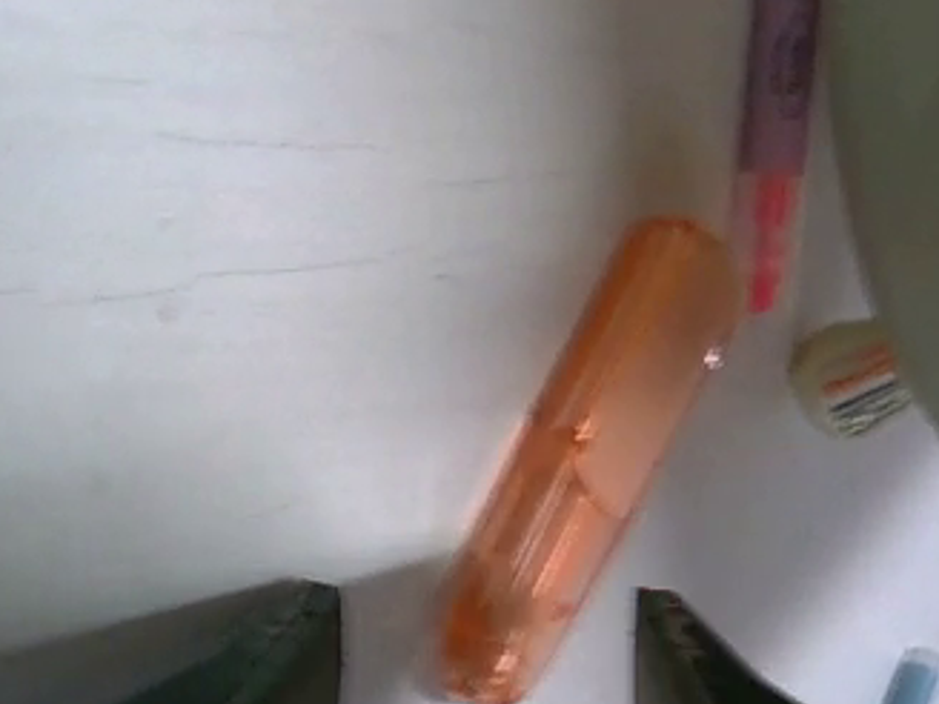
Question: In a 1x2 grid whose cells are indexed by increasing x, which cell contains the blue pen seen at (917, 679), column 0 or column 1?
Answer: column 1

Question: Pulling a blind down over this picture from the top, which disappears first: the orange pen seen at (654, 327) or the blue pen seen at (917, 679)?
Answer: the orange pen

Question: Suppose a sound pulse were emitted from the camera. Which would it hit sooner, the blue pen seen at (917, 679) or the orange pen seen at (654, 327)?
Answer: the orange pen

